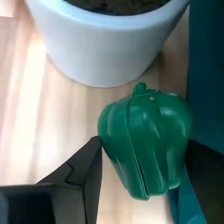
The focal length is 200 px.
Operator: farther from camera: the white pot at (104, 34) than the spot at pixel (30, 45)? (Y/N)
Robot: N
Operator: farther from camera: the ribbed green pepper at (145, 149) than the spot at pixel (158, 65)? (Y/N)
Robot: N
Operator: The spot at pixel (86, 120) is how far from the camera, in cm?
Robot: The spot at pixel (86, 120) is at a depth of 15.4 cm.
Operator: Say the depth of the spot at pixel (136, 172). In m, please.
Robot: The z-distance from the camera to the spot at pixel (136, 172) is 0.096 m.
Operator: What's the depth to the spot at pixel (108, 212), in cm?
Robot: The camera sees the spot at pixel (108, 212) at a depth of 13.9 cm.
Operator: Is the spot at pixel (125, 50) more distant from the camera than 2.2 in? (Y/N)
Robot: Y
